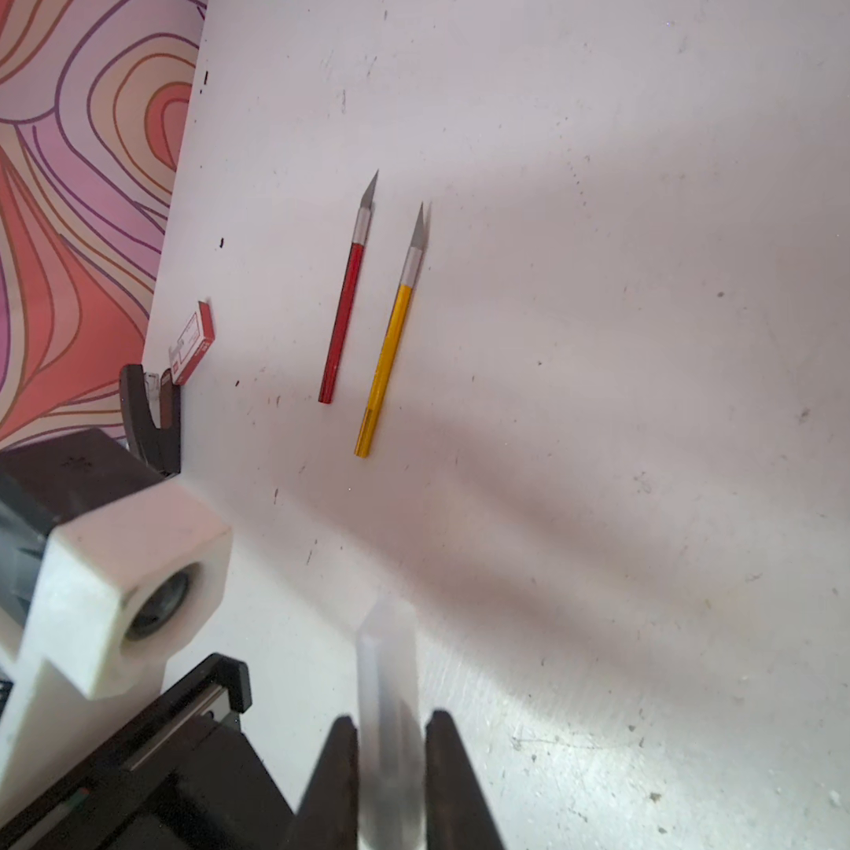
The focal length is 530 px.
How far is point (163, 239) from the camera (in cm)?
63.6
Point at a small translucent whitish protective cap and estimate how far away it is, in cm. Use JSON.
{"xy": [384, 778], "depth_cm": 8.5}
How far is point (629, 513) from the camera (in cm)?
20.4
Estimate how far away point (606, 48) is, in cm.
23.1
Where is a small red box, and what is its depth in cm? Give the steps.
Location: (195, 341)
Endpoints: (172, 379), (211, 312)
Size in pixels = √((211 − 172)² + (379 − 312)²) = 78 px
Real size ≈ 7.4 cm
Depth = focal length × real size ÷ size in pixels = 530 × 7.4 ÷ 78 = 50.3 cm
